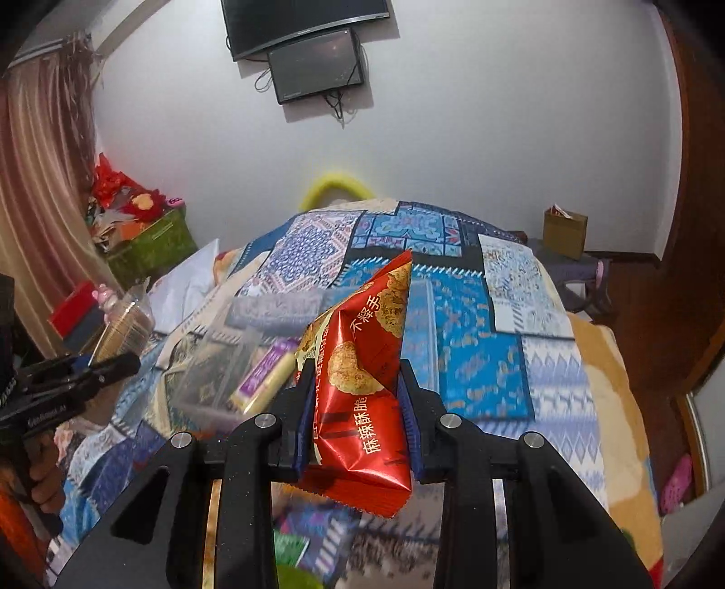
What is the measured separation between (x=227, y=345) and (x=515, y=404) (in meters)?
0.394

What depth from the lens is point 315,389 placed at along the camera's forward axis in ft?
0.324

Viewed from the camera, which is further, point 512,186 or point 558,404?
point 512,186

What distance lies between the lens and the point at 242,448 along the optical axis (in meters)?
0.062

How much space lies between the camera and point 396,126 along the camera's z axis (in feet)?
3.439

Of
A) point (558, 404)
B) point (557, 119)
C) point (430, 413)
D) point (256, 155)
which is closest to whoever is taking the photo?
point (430, 413)

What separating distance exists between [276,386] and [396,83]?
1.222 m

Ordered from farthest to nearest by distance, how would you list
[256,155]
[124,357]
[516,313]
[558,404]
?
[256,155]
[516,313]
[558,404]
[124,357]

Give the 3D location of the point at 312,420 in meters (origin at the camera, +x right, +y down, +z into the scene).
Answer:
(-0.015, 0.042, 0.091)

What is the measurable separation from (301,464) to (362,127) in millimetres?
1295

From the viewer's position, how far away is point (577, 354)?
0.818 ft

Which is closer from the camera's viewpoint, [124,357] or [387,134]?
[124,357]

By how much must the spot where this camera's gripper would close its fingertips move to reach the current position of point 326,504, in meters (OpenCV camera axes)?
(-0.024, 0.135, 0.062)

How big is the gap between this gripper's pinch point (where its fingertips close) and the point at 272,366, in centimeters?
19.9

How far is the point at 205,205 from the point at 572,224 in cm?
188.4

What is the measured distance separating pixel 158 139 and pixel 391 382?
187.7 cm

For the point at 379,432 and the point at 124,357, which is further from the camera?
the point at 124,357

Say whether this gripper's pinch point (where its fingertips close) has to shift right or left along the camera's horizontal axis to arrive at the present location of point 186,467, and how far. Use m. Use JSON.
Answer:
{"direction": "left", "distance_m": 0.044}

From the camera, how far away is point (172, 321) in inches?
29.91

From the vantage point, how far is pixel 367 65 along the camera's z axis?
0.880 m

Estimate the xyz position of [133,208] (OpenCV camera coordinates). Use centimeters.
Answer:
(-126.7, -53.2, 117.8)

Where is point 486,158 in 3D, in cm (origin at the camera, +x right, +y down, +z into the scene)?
(60.1, -64.5, 105.2)

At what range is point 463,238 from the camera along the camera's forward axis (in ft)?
1.530

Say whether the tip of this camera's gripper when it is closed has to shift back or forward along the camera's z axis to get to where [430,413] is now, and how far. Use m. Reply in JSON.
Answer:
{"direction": "back", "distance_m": 0.049}

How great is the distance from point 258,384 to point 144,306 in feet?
0.500

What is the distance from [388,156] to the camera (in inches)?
45.11

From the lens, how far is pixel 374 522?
0.558ft
